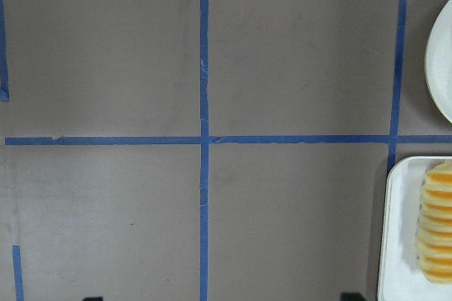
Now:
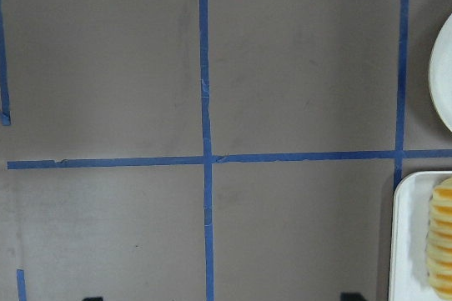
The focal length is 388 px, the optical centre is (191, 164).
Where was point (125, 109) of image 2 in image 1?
[124, 88]
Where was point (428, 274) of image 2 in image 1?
[417, 258]
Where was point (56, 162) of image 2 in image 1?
[54, 139]
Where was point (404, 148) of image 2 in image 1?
[399, 133]
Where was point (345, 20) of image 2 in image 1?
[344, 4]
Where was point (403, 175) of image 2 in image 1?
[396, 160]
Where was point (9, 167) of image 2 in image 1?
[7, 143]
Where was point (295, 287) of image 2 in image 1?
[288, 268]
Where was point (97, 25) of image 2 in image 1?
[98, 2]
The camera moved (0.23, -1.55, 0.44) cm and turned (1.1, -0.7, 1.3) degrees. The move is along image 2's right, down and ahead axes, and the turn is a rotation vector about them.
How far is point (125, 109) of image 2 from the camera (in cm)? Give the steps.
In image 1: (124, 88)
Lens distortion: small
Corrected for the turn = (124, 88) rotated by (-1.1, 0.7, -1.3) degrees = (127, 97)
Shift in y = 97 - 109 = -12 px
Pixels from centre = 97 - 164 = -67 px
Depth = (focal length · move down - pixels from centre · move ahead) / shift = (388 · (-1.55) - (-67) · 0.44) / (-12) = (-601.4 - (-29.48)) / (-12) = -571.92 / (-12) = 47.7 cm
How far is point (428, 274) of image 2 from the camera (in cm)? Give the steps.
In image 1: (417, 258)
Lens distortion: small
Corrected for the turn = (417, 258) rotated by (-1.1, 0.7, -1.3) degrees = (427, 261)
Shift in y = 261 - 274 = -13 px
Pixels from centre = 261 - 164 = 97 px
Depth = (focal length · move down - pixels from centre · move ahead) / shift = (388 · (-1.55) - 97 · 0.44) / (-13) = (-601.4 - 42.68) / (-13) = -644.08 / (-13) = 49.5 cm
